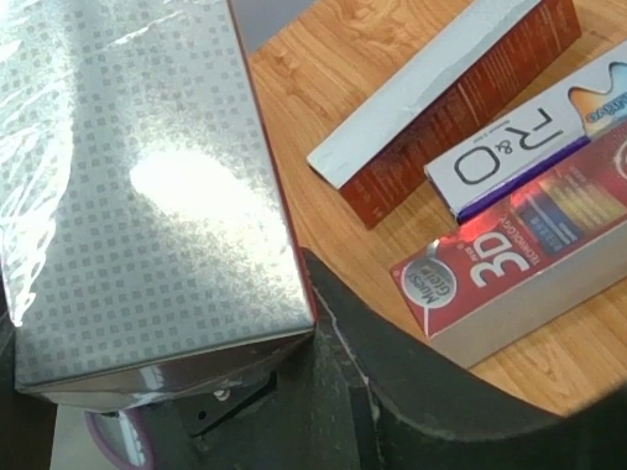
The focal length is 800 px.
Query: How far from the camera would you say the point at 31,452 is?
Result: 119 mm or so.
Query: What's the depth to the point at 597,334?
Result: It's about 443 mm away.
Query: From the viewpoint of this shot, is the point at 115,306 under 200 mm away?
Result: Yes.
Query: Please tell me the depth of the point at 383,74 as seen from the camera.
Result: 645 mm.
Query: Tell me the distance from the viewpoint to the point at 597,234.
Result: I'd estimate 430 mm.
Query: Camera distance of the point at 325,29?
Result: That's 723 mm.
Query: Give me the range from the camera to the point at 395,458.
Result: Depth: 72 mm.
